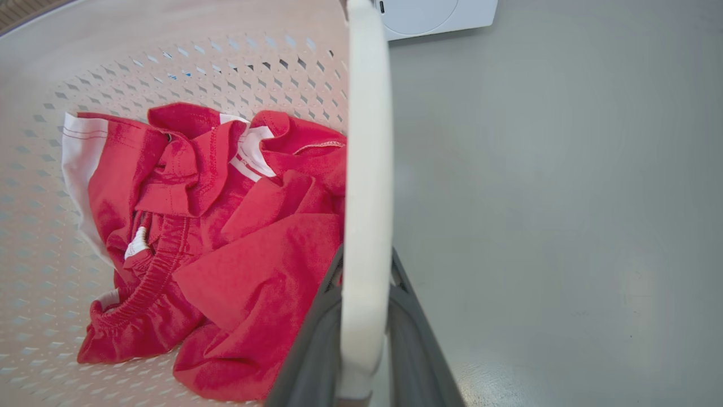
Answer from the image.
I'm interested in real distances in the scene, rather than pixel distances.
<question>Say how far pixel [667, 208] is from pixel [653, 184]. Answer in a sentence.</question>
<answer>My estimate is 1.4 cm.</answer>
<question>dist pixel [554, 17] to pixel [650, 175]? Answer in a sentence.</question>
<answer>I get 11.7 cm.</answer>
<question>Pixel [653, 184] is how far from the camera? Tell me briefly.</question>
<answer>14.3 cm.</answer>
<question>What's the spatial distance between pixel [108, 31] and pixel [615, 135]? Tell me briefly.</question>
<answer>29.1 cm or so.</answer>
<question>what depth is pixel [554, 17] at
Tell me briefly.</question>
<answer>Estimated at 17.5 cm.</answer>
<question>In this image, is pixel [108, 31] over 9 cm away from the camera? True or false?</question>
<answer>true</answer>
<question>depth from camera for pixel [615, 135]
Tell me briefly.</question>
<answer>15.3 cm or so.</answer>
<question>How far off is pixel [663, 239] from whoever took this picture? Tell me briefly.</question>
<answer>Somewhere near 13.7 cm.</answer>
